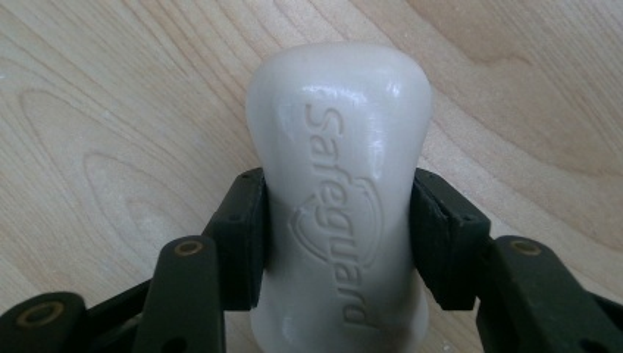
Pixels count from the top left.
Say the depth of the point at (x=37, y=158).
11 centimeters.
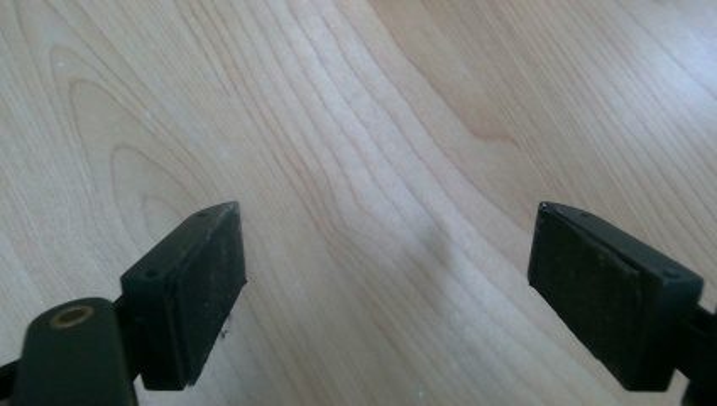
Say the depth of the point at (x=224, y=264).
9 centimeters.
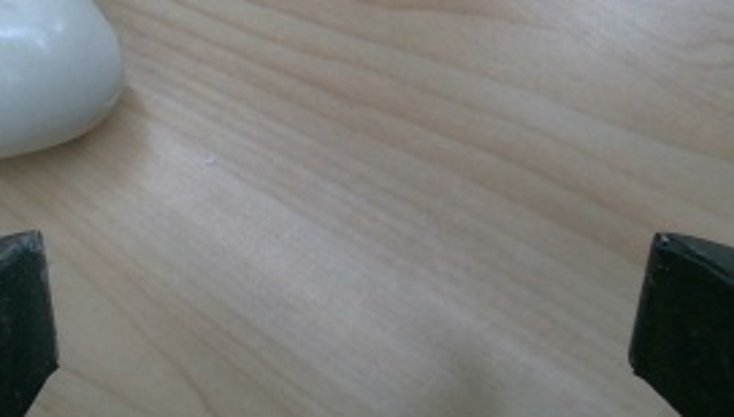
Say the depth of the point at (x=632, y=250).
14 centimeters.
